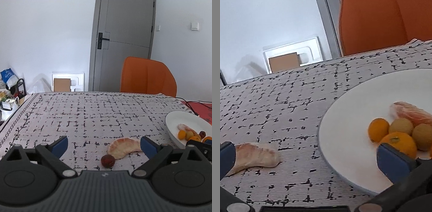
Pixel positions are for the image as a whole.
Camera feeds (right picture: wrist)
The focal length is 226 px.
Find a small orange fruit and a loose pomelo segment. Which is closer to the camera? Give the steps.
Small orange fruit: at (378, 129), depth: about 22.5 cm
Loose pomelo segment: at (256, 157), depth: about 25.9 cm
Comparison: 22.5 < 25.9
Closer to the camera: small orange fruit
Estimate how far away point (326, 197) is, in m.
0.19
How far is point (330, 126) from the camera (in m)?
0.24
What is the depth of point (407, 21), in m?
0.69
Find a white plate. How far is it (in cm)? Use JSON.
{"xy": [389, 87], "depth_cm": 28.1}
